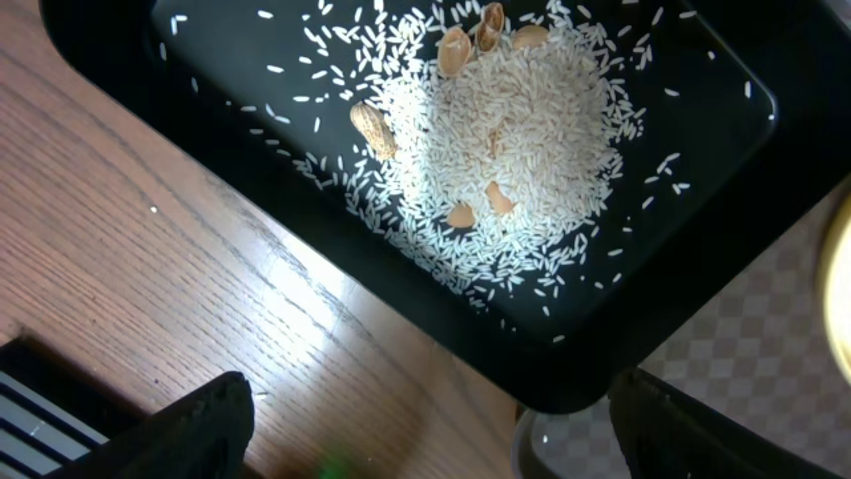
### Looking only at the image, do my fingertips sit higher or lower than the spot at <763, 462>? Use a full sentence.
In the image, the fingertips appear higher than the spot at <763, 462>.

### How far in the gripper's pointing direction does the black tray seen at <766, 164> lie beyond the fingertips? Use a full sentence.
Looking down the gripper's axis, the fingertips are behind the black tray seen at <766, 164> by 12.1 centimetres.

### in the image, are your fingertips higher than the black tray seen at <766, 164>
No.

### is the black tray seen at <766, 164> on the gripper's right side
Yes.

